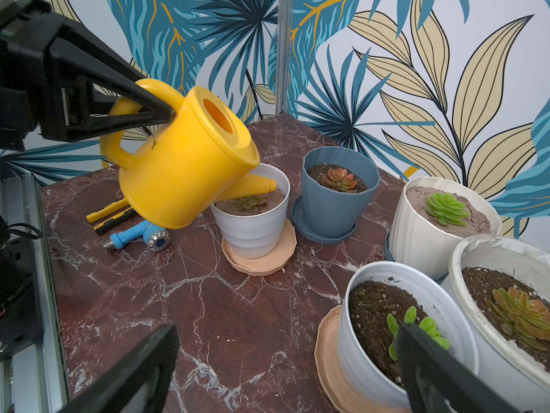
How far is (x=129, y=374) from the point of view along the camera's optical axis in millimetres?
70

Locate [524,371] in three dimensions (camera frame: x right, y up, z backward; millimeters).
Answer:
(213, -131, -188)

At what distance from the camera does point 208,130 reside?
208 mm

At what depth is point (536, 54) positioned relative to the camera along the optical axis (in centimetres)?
36.2

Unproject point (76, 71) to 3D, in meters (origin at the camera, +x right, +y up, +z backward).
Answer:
(-0.132, 0.084, -0.160)

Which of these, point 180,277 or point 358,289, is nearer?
point 358,289

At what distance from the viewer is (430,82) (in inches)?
19.34

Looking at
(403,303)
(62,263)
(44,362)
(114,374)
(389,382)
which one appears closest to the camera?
(114,374)

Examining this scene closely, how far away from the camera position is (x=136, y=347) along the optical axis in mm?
80

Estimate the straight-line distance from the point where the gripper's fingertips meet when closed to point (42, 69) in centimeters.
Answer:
20.1

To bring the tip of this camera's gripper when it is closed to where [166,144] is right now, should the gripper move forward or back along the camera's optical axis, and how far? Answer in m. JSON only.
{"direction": "forward", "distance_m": 0.126}

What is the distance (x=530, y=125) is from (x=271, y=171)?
47.9 cm

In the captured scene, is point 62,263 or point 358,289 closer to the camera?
point 358,289

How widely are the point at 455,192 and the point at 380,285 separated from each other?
0.783ft

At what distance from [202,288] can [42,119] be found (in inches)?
10.94

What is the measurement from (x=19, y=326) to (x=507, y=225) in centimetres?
86.0

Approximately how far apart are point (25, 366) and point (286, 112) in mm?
864

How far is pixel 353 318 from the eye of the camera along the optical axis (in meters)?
0.259

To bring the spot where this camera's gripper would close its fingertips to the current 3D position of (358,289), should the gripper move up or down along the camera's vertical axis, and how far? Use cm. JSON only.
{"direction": "down", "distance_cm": 4.6}

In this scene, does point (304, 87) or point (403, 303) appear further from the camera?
point (304, 87)

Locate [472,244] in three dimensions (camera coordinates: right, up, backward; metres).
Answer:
(0.245, -0.043, -0.275)

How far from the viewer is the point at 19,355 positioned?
31.0 centimetres

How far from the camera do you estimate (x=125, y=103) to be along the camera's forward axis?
20.6 cm

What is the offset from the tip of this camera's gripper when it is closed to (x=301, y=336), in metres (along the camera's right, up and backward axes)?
(0.034, -0.123, -0.236)

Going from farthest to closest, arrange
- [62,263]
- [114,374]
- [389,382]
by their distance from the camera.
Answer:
1. [62,263]
2. [389,382]
3. [114,374]

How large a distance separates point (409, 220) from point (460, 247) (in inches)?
3.22

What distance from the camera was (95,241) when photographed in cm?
43.4
